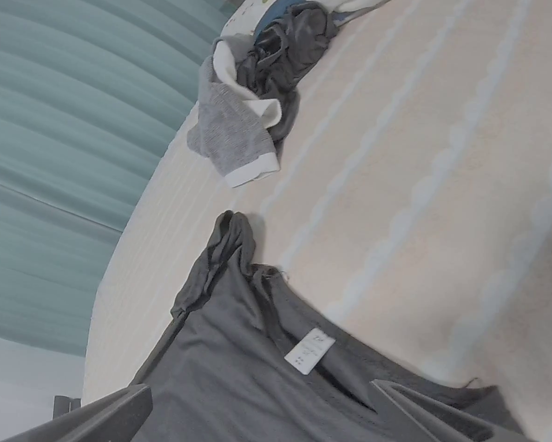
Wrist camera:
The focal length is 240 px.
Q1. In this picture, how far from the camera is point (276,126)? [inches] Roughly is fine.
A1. 13 inches

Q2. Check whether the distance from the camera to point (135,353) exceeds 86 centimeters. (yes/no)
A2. No

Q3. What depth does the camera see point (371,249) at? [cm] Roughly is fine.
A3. 17 centimeters

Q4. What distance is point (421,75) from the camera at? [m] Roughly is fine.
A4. 0.21 meters

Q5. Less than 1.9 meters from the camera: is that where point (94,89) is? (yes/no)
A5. Yes

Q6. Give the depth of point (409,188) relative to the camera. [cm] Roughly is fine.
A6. 17 centimeters

